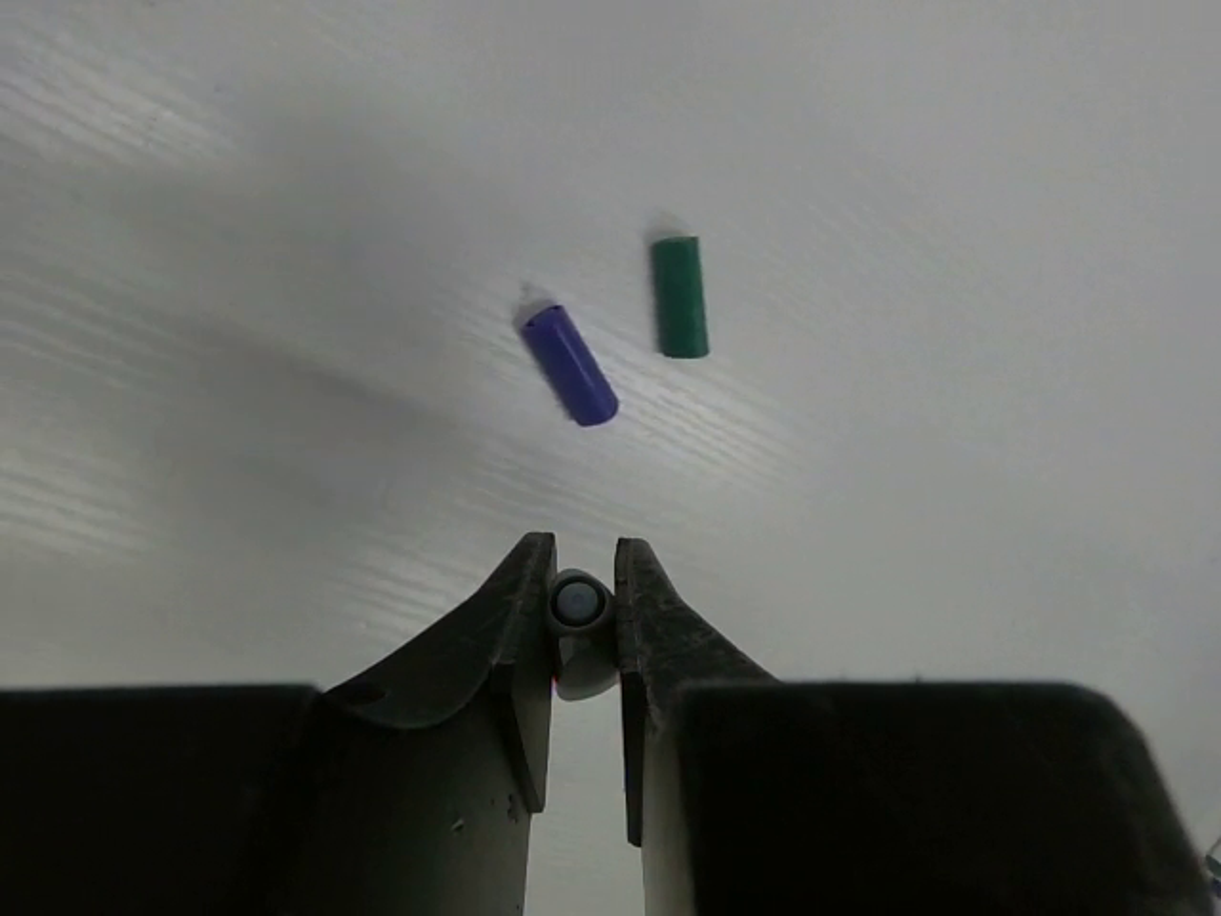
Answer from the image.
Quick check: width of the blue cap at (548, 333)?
Roughly 12 mm.
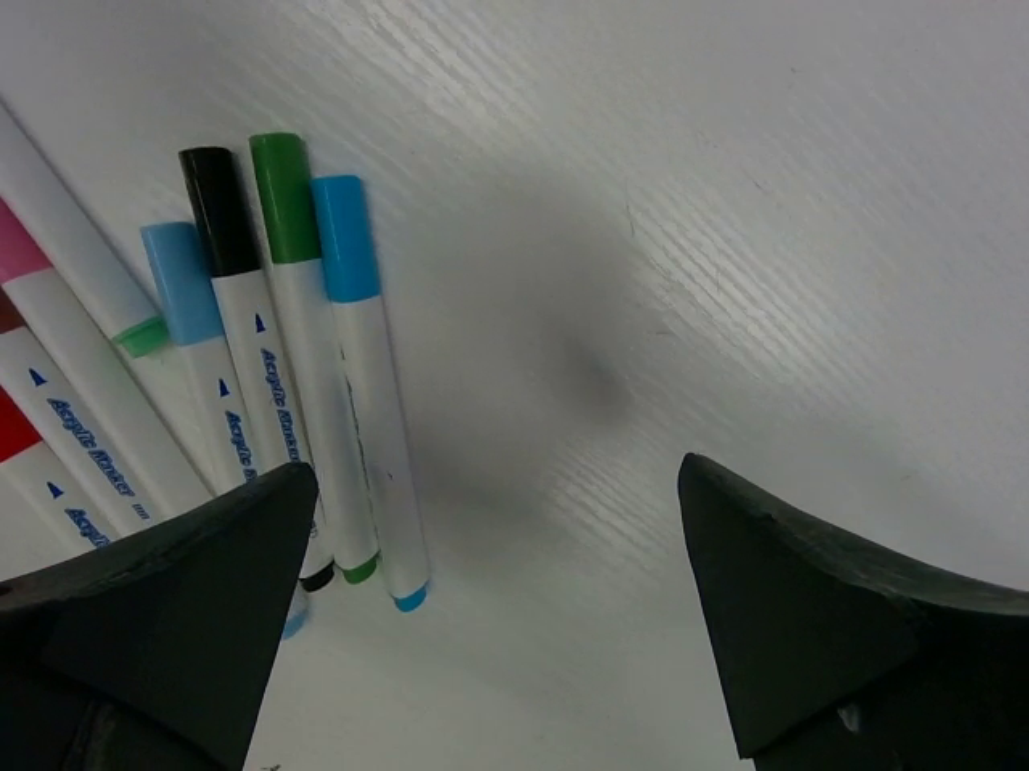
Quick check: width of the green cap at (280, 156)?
Roughly 12 mm.
